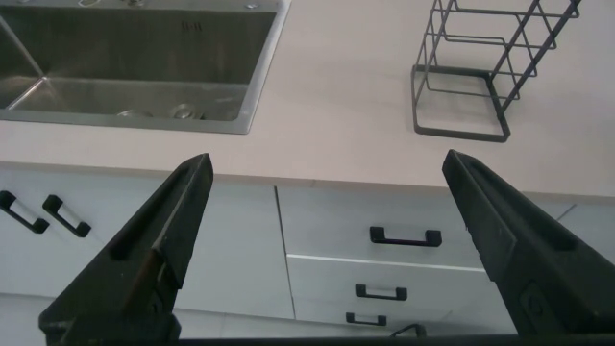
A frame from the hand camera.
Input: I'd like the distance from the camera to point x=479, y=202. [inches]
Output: 4.1 inches
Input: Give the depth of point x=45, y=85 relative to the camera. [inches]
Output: 30.0 inches
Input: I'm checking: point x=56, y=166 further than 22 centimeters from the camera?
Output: Yes
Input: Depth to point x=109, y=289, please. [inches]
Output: 2.7 inches
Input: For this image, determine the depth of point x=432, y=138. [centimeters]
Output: 39.8 centimeters
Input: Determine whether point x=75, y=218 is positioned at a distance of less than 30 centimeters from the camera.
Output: No
